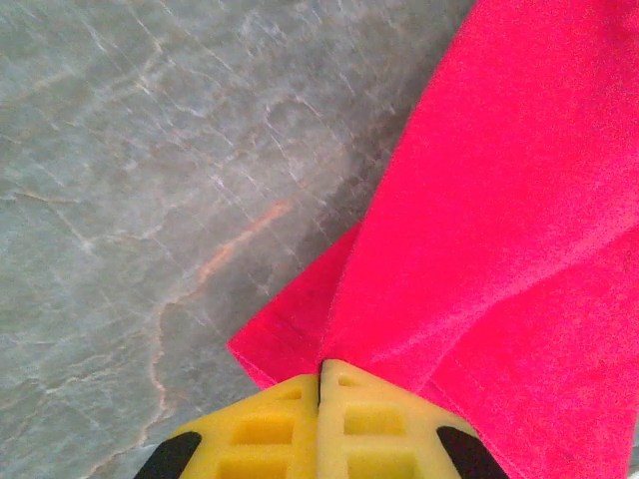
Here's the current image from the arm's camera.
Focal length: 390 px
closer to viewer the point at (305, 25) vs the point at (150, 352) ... point at (150, 352)
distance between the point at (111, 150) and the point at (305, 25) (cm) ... 11.3
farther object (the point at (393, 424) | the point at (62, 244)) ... point at (62, 244)
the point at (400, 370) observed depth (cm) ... 17.2
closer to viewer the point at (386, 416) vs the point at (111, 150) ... point at (386, 416)
